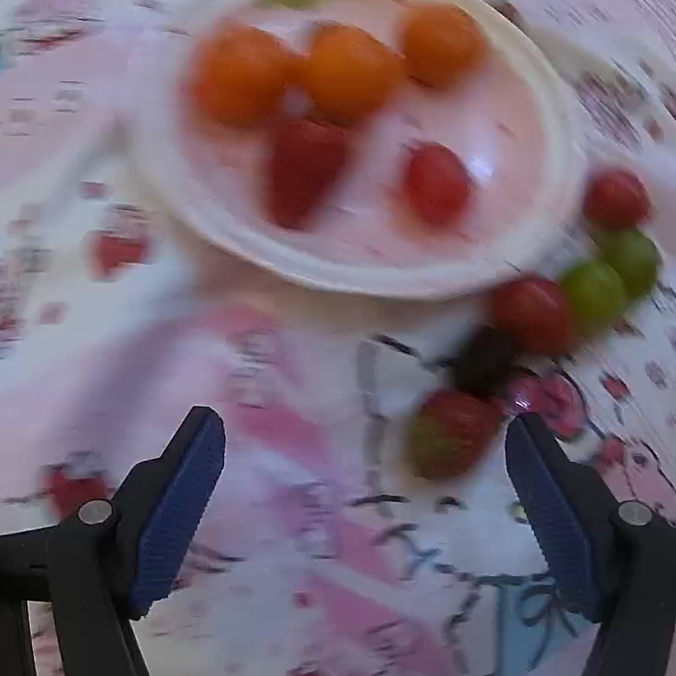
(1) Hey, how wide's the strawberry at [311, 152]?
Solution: 2.6 cm
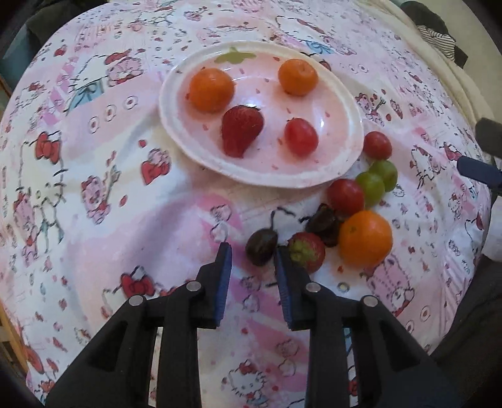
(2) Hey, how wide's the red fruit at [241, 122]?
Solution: 3.0 cm
